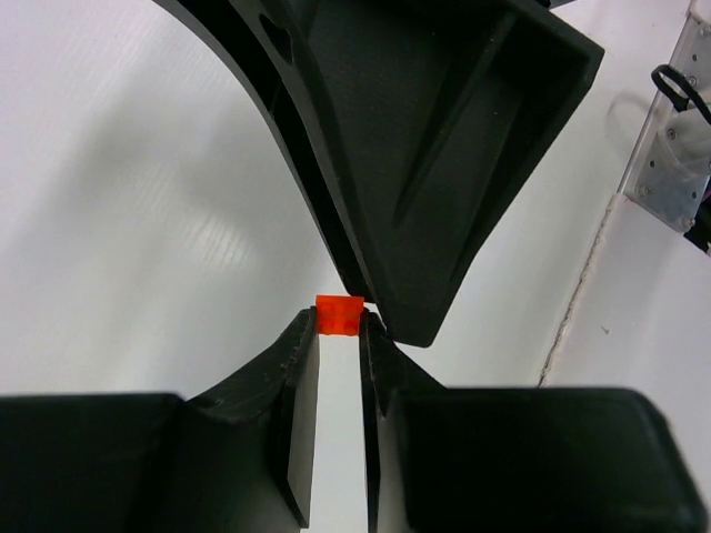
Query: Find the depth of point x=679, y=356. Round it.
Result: 0.42 meters
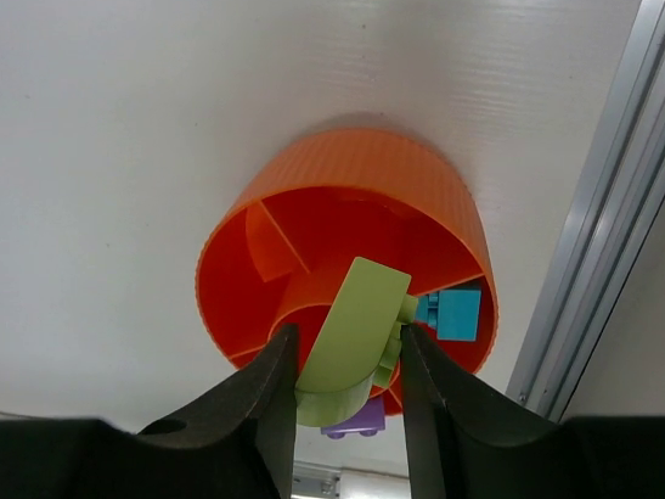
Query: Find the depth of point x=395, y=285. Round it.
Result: 0.15 meters
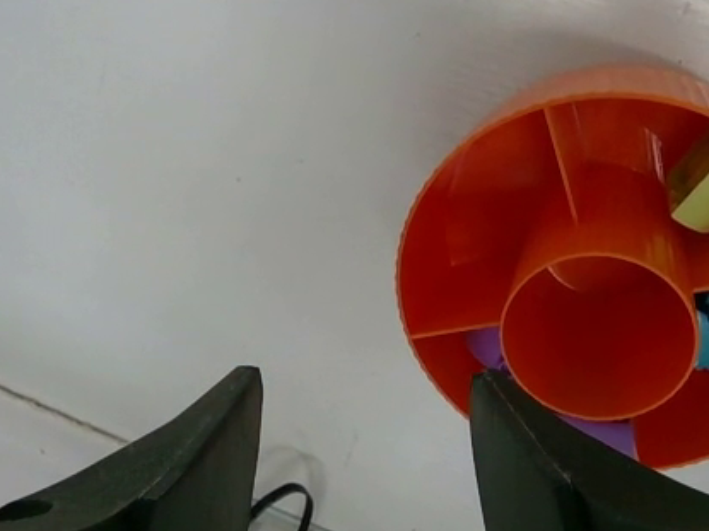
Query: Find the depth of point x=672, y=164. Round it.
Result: 0.27 meters
